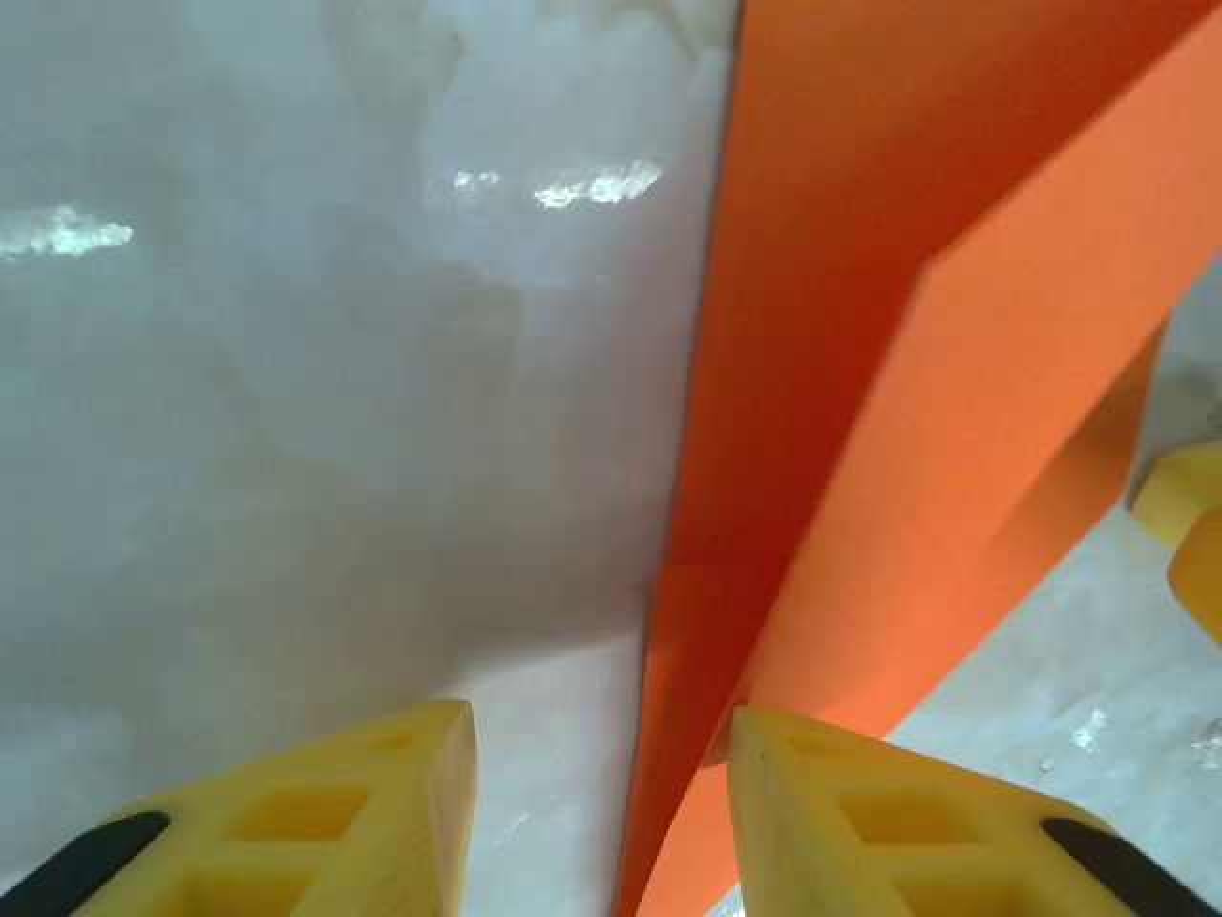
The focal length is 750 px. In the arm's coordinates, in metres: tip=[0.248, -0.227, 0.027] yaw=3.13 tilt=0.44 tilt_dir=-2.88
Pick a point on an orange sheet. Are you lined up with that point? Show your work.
Orange sheet: at (986, 325)
Where the gripper would land: (563, 676)
Error right in the image ≈ 0.033 m
Error up in the image ≈ 0.051 m
Image right, in the arm's axes = (cos(yaw), sin(yaw)) = (cos(3.13), sin(3.13)) = (-1.000, 0.012)
Image up, in the arm's axes = (-sin(yaw), cos(yaw)) = (-0.012, -1.000)
Move = error right × image right + error up × image up = 0.033 × (-1.000, 0.012) + 0.051 × (-0.012, -1.000) = (-0.034, -0.051) m
New position = tip + move = (0.248, -0.227) + (-0.034, -0.051) = (0.214, -0.278) m
Distance to move = √((-0.034)² + (-0.051)²) = 0.061 m
Lined up (within 0.02 m)? 0.061 ≥ 0.02, so no
